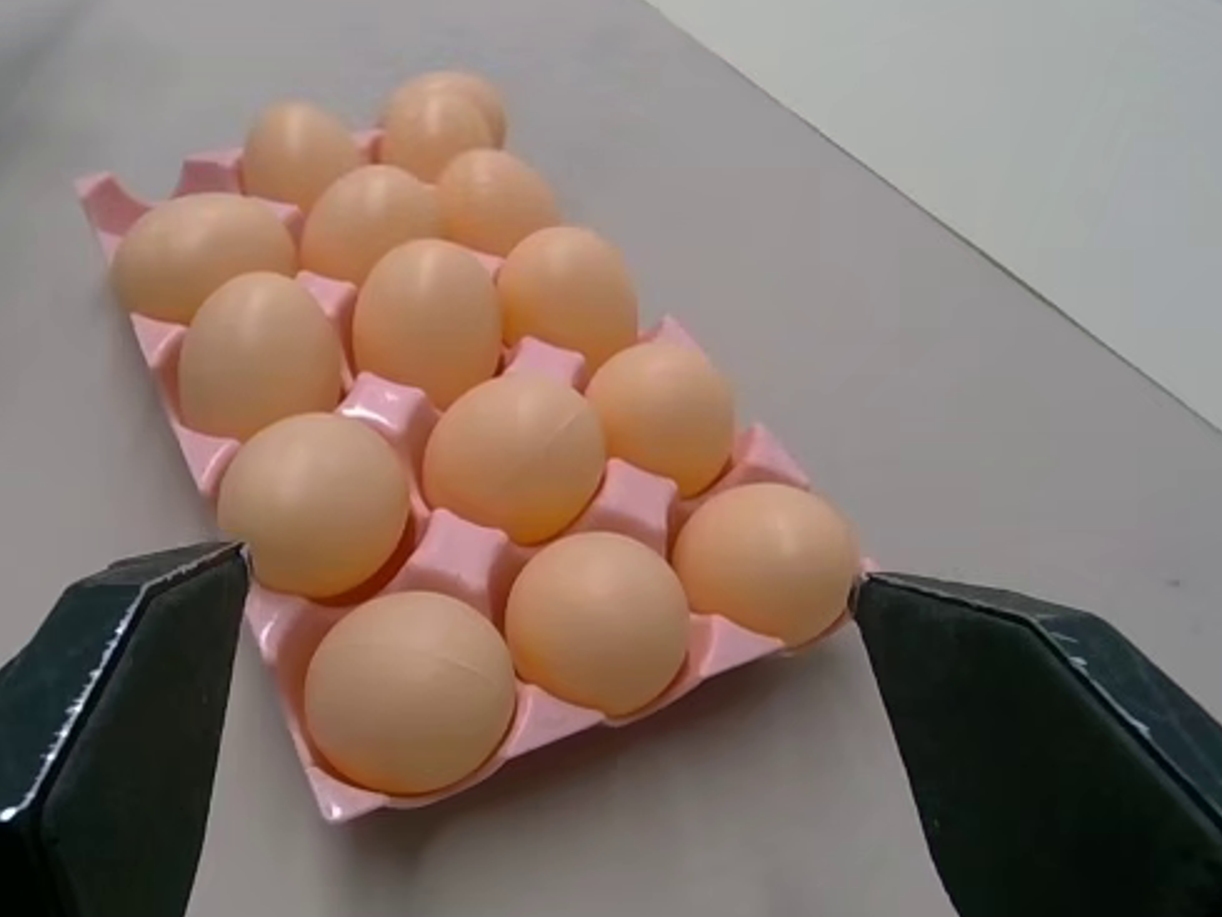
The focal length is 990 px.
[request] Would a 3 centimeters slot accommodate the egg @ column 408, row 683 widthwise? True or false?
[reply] False.
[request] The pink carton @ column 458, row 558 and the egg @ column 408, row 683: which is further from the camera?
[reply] The pink carton.
